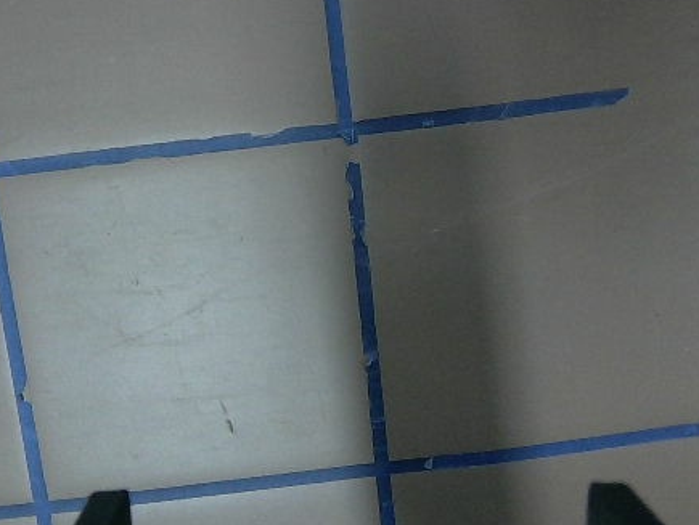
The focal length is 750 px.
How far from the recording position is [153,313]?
500 mm

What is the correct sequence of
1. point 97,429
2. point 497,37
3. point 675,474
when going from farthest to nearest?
point 675,474 > point 97,429 > point 497,37

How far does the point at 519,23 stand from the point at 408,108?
0.287 ft

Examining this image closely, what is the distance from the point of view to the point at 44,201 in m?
0.476

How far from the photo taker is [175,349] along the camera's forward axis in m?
0.507

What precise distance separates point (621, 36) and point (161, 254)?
1.079 ft

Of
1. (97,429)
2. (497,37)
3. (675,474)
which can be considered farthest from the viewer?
(675,474)

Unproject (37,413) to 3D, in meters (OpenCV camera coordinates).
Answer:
(-0.214, 0.104, 0.509)

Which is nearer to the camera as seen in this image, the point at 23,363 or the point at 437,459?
the point at 23,363

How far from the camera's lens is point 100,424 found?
1.687ft

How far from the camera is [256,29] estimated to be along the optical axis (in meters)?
0.464

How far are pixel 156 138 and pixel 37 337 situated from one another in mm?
158

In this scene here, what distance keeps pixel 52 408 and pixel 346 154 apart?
0.265 meters

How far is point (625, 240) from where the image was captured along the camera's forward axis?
1.699 ft

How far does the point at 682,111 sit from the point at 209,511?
1.379 ft

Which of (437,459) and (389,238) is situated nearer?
(389,238)

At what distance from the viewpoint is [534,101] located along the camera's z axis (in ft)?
1.610

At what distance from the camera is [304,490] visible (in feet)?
1.762

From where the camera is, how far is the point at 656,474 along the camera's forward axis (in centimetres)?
55.8

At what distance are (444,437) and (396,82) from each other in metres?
0.248

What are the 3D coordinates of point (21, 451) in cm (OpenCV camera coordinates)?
(-22.7, 13.1, 51.3)

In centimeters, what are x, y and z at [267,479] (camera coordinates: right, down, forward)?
(-5.8, 15.2, 53.3)

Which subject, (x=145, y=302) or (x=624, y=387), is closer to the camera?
(x=145, y=302)
